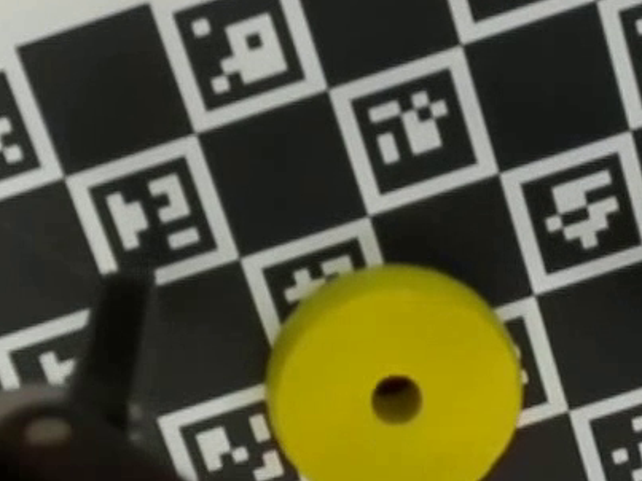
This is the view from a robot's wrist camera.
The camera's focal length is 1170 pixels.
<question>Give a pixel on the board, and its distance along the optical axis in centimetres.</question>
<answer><105, 83>, 16.4 cm</answer>
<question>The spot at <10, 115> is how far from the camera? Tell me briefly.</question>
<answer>Somewhere near 16.4 cm.</answer>
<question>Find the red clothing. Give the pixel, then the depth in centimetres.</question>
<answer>I'd need a view that shows the red clothing, and this one doesn't.</answer>
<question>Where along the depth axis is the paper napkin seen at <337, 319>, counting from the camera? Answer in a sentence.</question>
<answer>This image doesn't seem to have a paper napkin in it.</answer>
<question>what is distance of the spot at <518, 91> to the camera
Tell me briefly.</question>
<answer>17.1 cm.</answer>
